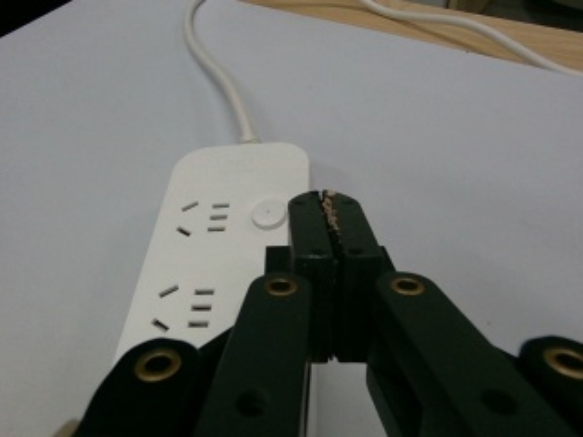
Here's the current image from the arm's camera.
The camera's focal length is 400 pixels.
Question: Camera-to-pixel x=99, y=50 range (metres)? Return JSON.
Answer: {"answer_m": 0.38}

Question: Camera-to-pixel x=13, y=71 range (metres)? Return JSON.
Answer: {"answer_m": 0.37}

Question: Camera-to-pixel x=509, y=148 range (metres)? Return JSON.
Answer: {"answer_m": 0.22}

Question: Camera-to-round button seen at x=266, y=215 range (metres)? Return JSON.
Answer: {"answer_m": 0.16}

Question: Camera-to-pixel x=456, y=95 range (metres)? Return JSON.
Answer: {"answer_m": 0.26}

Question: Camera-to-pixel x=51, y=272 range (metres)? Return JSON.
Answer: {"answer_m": 0.20}

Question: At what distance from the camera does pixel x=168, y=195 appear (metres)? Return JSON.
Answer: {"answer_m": 0.18}

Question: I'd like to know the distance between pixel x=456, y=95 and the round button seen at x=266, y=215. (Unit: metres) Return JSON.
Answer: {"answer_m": 0.17}

